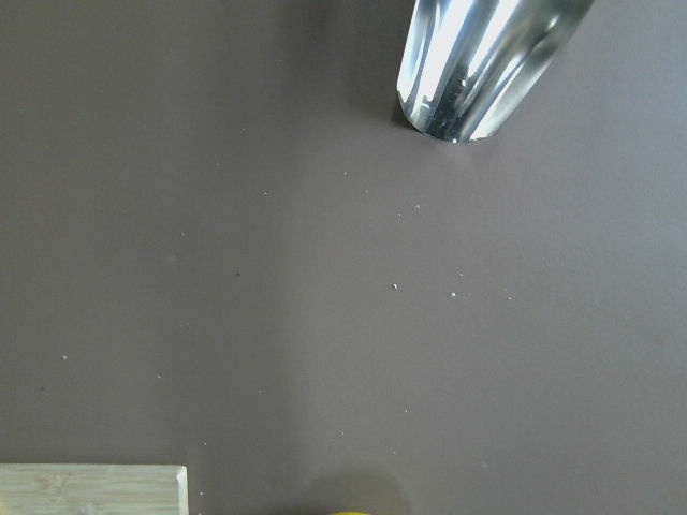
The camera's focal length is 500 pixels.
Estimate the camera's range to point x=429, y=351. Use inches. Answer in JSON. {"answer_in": 13.5}
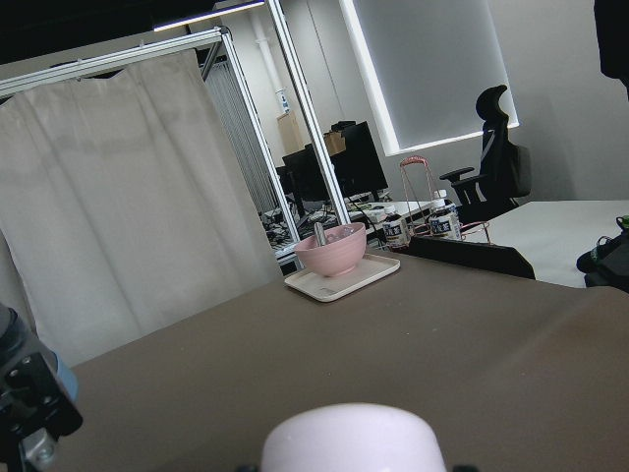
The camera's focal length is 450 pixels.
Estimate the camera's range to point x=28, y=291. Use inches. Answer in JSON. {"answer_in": 66.1}
